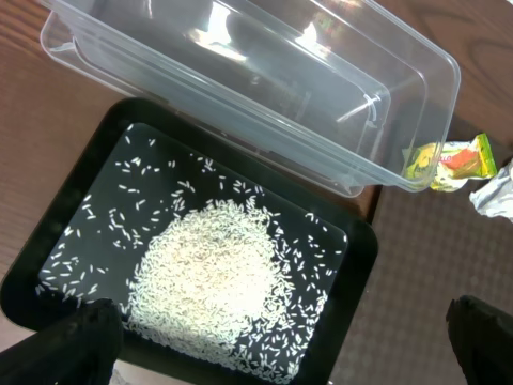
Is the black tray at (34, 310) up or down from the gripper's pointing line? down
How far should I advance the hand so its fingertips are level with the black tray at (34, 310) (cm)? 12.7 centimetres
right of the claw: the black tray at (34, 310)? no
